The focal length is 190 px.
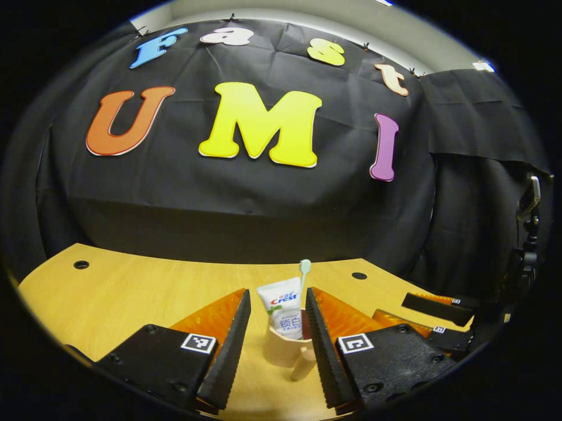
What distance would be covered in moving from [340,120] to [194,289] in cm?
71.5

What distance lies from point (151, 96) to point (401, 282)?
1.047 meters

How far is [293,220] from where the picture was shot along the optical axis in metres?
0.542

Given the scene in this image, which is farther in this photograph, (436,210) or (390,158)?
(436,210)

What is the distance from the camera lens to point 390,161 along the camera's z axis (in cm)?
60.2

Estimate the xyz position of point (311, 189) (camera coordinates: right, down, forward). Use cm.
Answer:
(9.0, -7.3, 55.1)

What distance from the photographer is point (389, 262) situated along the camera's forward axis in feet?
2.354

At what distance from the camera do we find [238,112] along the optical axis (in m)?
0.455

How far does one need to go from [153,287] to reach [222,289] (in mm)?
164

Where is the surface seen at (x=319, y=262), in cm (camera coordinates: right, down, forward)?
(13.2, 20.4, 61.2)

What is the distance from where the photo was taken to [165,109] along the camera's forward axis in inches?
15.09

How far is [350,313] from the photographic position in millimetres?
94

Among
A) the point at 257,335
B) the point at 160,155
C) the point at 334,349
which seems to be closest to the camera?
the point at 334,349

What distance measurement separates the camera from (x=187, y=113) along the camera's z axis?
41.1cm

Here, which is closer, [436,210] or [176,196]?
[176,196]

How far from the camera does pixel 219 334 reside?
7.3 cm

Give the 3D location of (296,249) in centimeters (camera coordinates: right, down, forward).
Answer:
(4.9, 13.8, 57.1)

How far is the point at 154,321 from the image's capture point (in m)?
0.205

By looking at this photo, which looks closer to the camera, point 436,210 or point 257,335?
point 257,335

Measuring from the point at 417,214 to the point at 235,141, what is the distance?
86.2cm

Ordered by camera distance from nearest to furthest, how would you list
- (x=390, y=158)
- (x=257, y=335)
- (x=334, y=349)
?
(x=334, y=349), (x=257, y=335), (x=390, y=158)

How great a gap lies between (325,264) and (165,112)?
29.21 inches

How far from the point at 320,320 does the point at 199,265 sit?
18.17 inches
